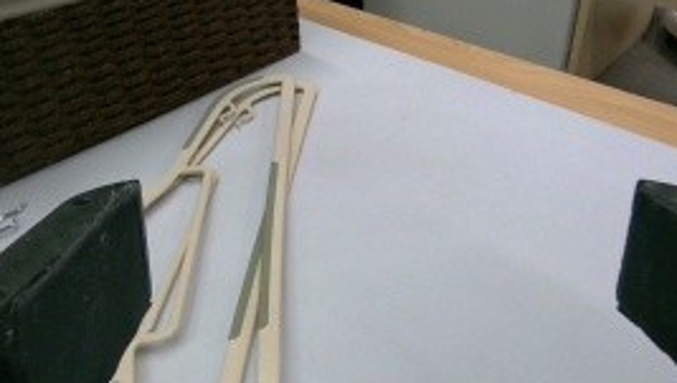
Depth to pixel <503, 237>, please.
About 34.8 centimetres from the camera.
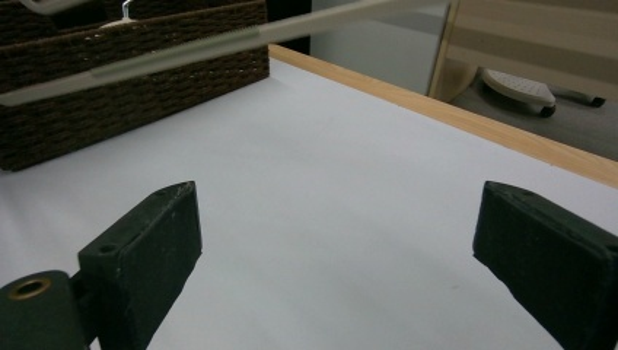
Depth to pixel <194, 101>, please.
About 45.7 centimetres from the camera.
